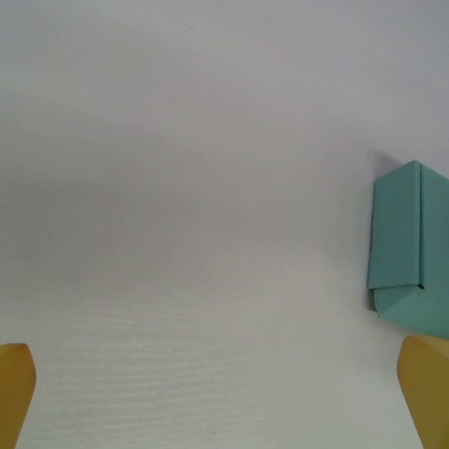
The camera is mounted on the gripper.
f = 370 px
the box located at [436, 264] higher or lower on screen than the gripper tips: Higher.
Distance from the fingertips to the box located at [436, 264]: 225 millimetres.
